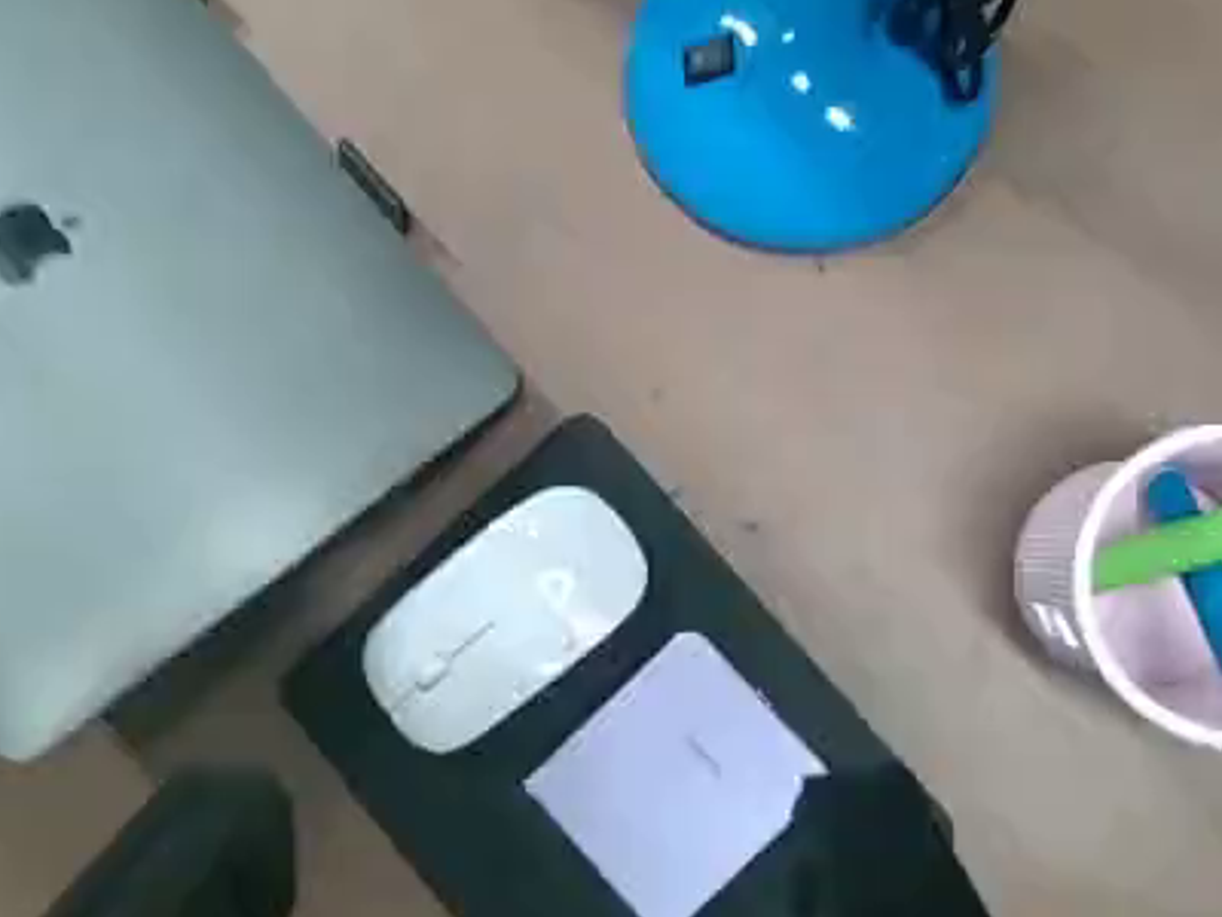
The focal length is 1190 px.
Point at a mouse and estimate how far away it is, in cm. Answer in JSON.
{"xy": [505, 609], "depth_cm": 42.2}
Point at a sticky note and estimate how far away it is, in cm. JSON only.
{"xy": [670, 774], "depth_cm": 43.2}
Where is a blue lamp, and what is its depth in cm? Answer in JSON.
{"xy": [814, 62], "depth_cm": 44.0}
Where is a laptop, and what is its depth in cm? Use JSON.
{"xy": [62, 383], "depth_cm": 40.7}
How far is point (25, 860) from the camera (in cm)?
46.0
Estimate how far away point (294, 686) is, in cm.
45.4
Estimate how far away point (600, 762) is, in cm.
43.5
